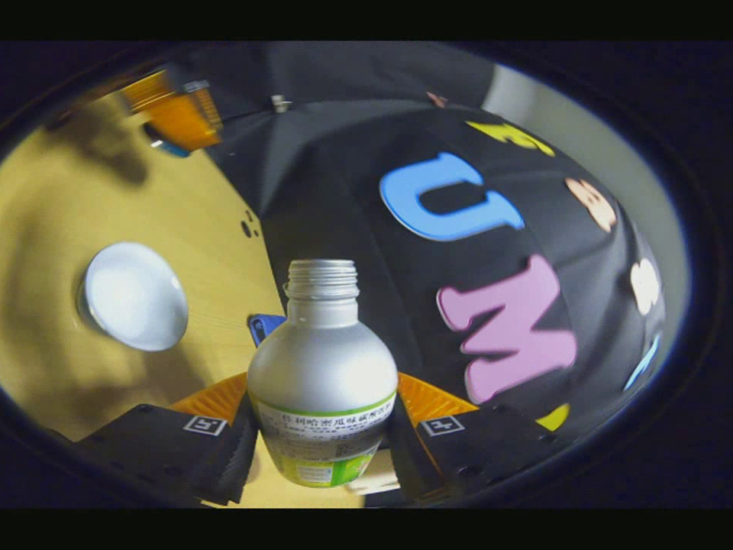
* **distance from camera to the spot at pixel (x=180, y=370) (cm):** 16.6
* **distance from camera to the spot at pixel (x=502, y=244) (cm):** 53.8
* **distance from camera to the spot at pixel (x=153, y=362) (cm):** 13.4
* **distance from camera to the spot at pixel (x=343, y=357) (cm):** 8.1
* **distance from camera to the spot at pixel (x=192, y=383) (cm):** 17.2
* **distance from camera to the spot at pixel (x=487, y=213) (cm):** 54.2
